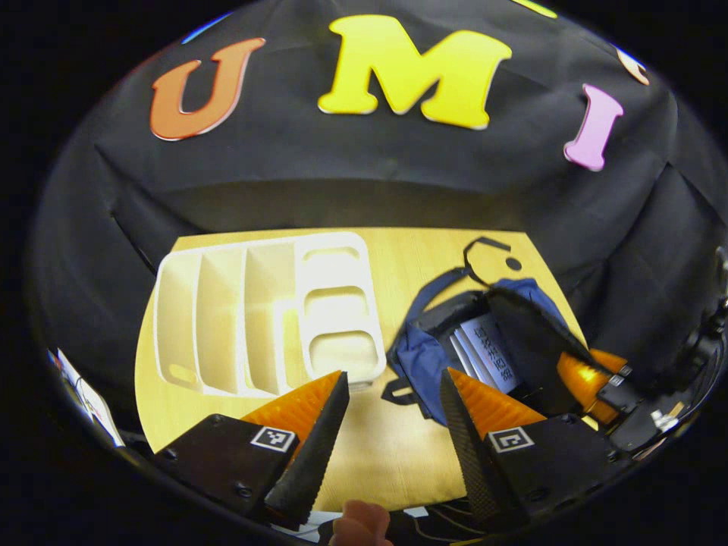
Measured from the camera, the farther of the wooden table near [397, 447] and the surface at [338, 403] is the wooden table near [397, 447].
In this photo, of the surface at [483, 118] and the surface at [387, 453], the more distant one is the surface at [483, 118].
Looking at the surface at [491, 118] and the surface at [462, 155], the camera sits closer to the surface at [491, 118].
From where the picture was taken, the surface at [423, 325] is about 40 cm away.
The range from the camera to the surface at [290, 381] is 35 cm.
